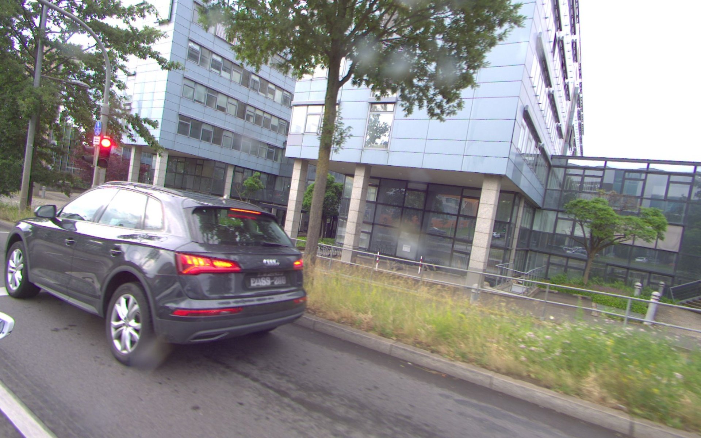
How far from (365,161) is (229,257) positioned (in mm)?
17757

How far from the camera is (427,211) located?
24.9 metres

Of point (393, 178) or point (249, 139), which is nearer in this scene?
point (393, 178)

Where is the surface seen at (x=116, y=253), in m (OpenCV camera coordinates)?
(-2.27, 0.23, 3.47)

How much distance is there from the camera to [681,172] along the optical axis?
80.3 feet

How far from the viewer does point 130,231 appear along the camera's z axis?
355cm

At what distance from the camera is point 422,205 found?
29.2m

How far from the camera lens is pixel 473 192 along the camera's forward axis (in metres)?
26.1

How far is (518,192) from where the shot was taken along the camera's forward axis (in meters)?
21.8

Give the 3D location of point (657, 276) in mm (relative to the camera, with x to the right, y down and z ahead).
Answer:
(25043, 3743, 29552)

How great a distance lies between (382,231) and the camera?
1056 inches

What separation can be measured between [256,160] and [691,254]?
39.5m

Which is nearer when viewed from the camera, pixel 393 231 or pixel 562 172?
pixel 393 231

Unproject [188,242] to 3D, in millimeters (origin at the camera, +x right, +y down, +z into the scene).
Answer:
(-1416, 113, 3126)

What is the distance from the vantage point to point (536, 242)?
29187 mm

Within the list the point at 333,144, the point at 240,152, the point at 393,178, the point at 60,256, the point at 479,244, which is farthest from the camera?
the point at 240,152

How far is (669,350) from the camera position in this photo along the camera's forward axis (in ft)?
16.4

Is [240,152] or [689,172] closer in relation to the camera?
[689,172]

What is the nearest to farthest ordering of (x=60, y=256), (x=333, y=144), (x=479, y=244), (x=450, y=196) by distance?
(x=60, y=256), (x=333, y=144), (x=479, y=244), (x=450, y=196)

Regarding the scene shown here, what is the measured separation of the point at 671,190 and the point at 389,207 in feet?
76.9

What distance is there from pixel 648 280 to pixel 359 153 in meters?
22.2

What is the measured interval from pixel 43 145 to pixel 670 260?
120 ft

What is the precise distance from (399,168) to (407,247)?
283 inches
